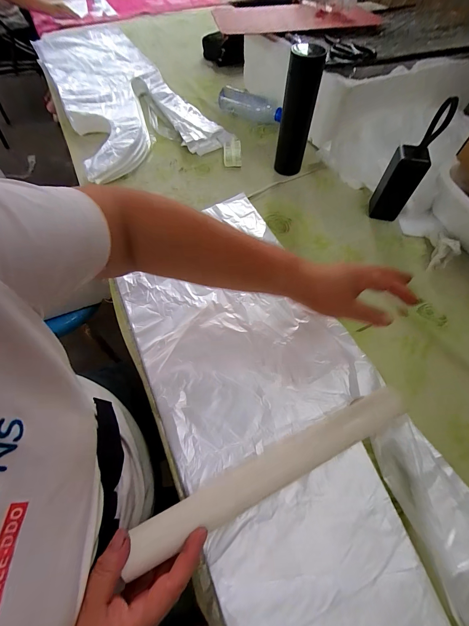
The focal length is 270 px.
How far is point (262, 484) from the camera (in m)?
0.300
